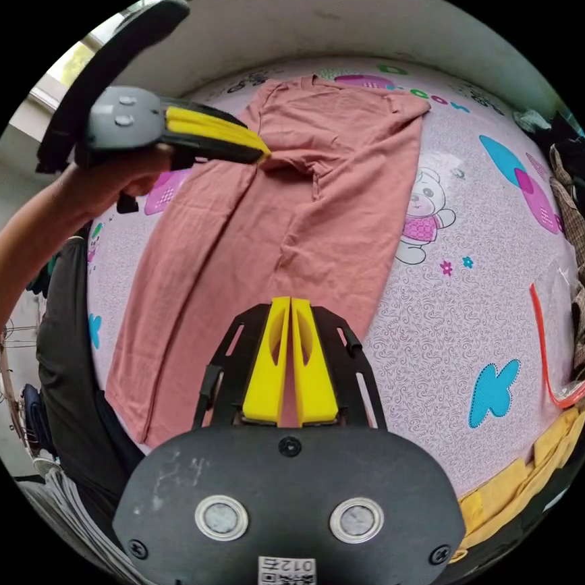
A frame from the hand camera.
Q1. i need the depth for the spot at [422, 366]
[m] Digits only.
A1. 0.162

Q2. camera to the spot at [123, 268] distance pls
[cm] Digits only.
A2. 29.0

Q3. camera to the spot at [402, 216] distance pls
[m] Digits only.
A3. 0.186

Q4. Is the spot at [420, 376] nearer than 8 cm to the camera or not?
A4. No

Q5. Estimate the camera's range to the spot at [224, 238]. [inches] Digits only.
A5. 9.2

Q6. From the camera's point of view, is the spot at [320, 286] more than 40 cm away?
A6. No

